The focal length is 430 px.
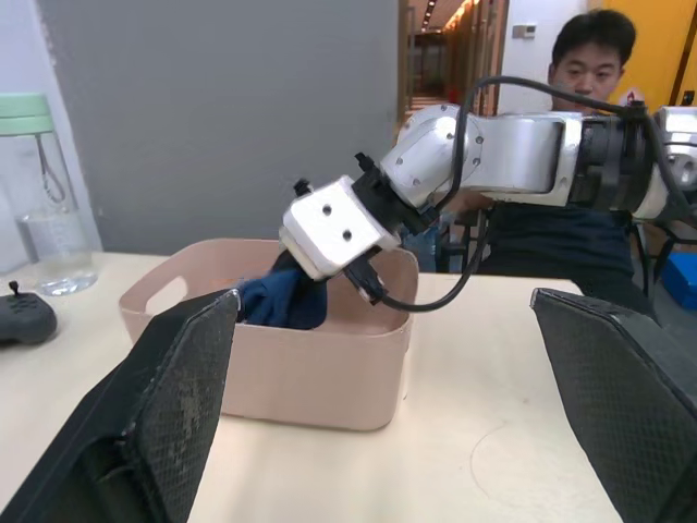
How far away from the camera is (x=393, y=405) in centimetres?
33.4

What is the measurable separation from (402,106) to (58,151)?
1.491ft

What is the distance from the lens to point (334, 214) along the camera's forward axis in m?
0.275

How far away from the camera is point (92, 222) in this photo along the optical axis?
0.750 metres

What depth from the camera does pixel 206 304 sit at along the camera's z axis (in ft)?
0.276

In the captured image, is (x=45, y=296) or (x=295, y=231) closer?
(x=295, y=231)

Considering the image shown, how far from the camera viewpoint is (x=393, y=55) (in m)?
0.589

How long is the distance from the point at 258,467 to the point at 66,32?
67.8 cm

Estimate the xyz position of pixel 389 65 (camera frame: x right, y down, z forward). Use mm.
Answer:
(57, -266, 595)

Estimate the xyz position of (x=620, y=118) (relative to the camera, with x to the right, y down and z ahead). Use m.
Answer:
(0.168, -0.087, 0.264)

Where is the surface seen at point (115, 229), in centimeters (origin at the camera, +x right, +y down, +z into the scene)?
(-40.7, -5.2, 75.7)

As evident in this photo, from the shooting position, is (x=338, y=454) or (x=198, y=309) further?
(x=338, y=454)

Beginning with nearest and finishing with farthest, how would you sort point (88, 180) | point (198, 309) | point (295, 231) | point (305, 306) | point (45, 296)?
point (198, 309) → point (295, 231) → point (305, 306) → point (45, 296) → point (88, 180)

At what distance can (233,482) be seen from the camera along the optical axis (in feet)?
0.960

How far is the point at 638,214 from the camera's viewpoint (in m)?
0.274

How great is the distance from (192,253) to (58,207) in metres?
0.239

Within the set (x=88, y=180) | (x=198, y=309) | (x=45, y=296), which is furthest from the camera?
(x=88, y=180)

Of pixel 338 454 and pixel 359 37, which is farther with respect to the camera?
pixel 359 37

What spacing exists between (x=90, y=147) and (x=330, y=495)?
67.4 centimetres

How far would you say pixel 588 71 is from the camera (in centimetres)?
93.8

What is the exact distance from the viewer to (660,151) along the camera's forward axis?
24.8 cm

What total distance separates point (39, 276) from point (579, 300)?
2.104ft

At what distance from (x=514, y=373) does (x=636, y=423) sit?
0.348 meters
